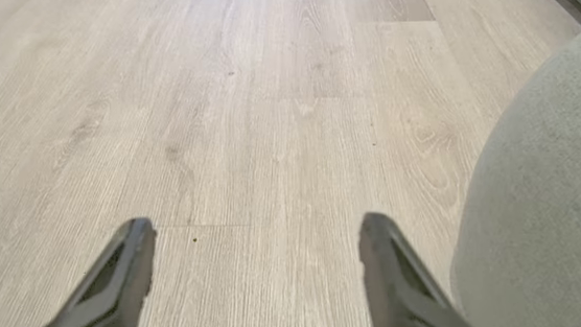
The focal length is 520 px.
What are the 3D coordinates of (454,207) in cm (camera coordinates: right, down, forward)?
(21.0, 5.7, 69.0)

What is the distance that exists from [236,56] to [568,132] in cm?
80.5

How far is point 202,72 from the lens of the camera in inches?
38.97

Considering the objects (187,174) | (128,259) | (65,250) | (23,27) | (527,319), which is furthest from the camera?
(23,27)

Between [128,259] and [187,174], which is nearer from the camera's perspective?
[128,259]

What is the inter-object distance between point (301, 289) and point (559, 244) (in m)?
0.35

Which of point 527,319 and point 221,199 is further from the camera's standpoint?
point 221,199

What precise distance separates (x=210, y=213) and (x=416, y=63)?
0.52 meters

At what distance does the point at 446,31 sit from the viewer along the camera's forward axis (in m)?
1.09

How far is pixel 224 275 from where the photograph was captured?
24.15 inches

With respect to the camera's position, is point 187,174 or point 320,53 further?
point 320,53

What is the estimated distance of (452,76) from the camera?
0.95 metres

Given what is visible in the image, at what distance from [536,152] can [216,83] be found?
27.86 inches

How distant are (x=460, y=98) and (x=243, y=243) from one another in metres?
0.47

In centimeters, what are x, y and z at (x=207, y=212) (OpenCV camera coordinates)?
(-11.2, 6.7, 69.7)

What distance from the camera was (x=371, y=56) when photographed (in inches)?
40.05

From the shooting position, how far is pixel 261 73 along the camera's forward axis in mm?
984

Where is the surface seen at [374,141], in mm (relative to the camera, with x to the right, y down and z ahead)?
(128, -33, 810)

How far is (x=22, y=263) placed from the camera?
63.0 centimetres

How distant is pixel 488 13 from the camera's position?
114.7cm

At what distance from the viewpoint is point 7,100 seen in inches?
36.29

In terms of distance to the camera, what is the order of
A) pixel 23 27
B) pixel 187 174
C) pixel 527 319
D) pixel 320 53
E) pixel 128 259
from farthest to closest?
pixel 23 27 > pixel 320 53 > pixel 187 174 > pixel 527 319 > pixel 128 259

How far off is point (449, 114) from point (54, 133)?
652 millimetres
